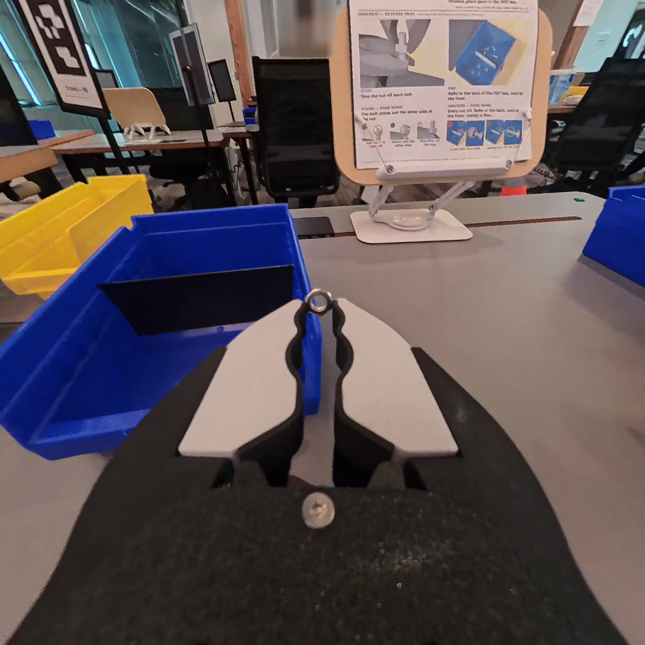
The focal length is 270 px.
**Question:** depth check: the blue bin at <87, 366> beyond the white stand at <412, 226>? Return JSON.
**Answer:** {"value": false}

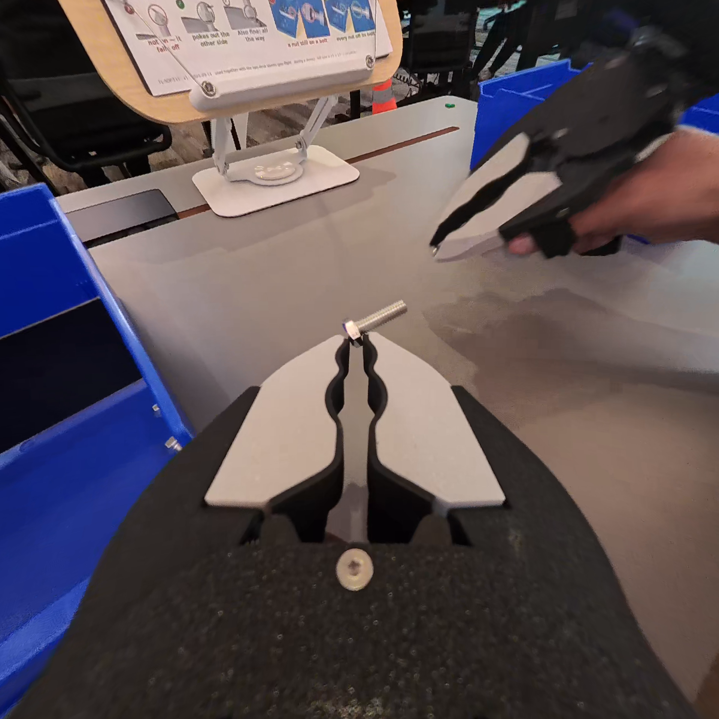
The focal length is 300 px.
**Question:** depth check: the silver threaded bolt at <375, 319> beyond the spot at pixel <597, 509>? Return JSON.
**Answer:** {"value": false}

